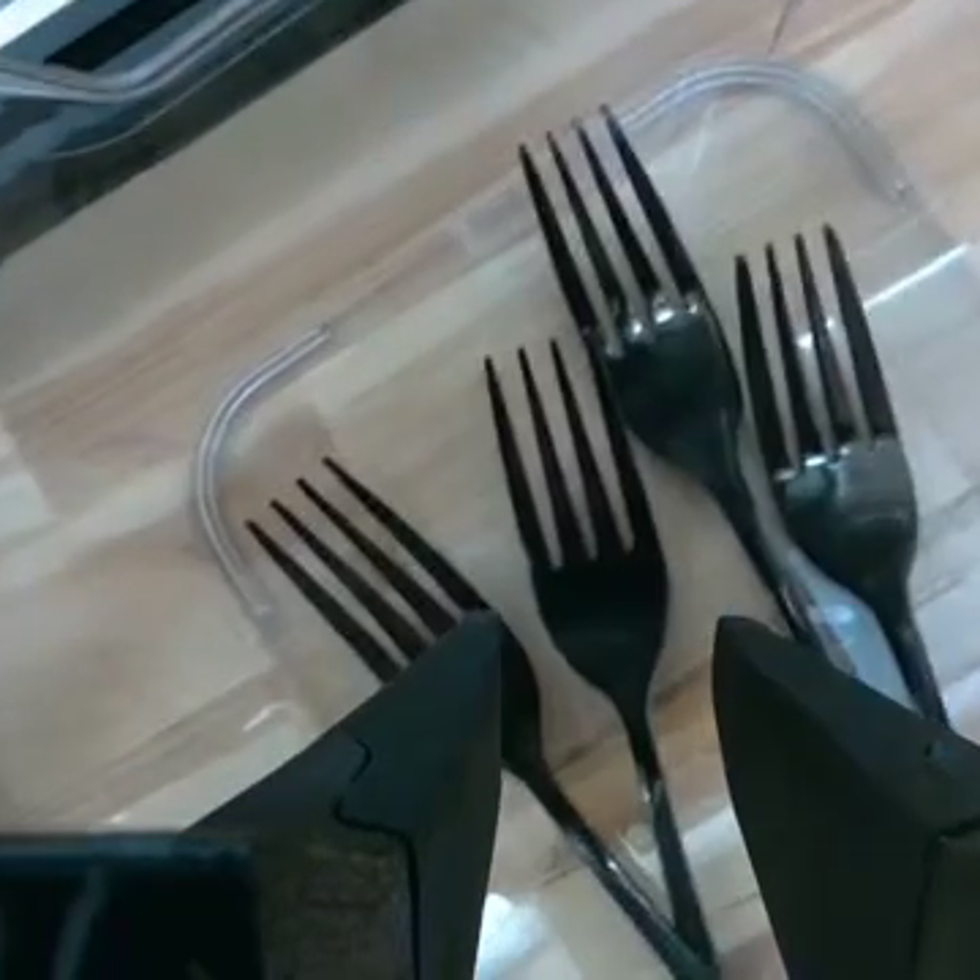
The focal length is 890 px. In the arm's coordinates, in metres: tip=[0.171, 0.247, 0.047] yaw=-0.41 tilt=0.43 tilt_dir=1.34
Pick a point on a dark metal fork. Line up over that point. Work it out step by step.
Dark metal fork: at (839, 464)
Going straight down, the gripper lands at: (610, 625)
Gap right in the picture ≈ 0.041 m
Gap up in the picture ≈ 0.029 m
Picture right, in the arm's axes = (cos(yaw), sin(yaw)) = (cos(-0.41), sin(-0.41)) = (0.917, -0.399)
Picture up, in the arm's axes = (-sin(yaw), cos(yaw)) = (0.399, 0.917)
Move = gap right × picture right + gap up × picture up = 0.041 × (0.917, -0.399) + 0.029 × (0.399, 0.917) = (0.049, 0.010) m
New position = tip + move = (0.171, 0.247) + (0.049, 0.010) = (0.220, 0.257) m
Distance to move = √(0.049² + 0.010²) = 0.050 m
Lined up before moving (within 0.02 m)? 0.050 ≥ 0.02, so no
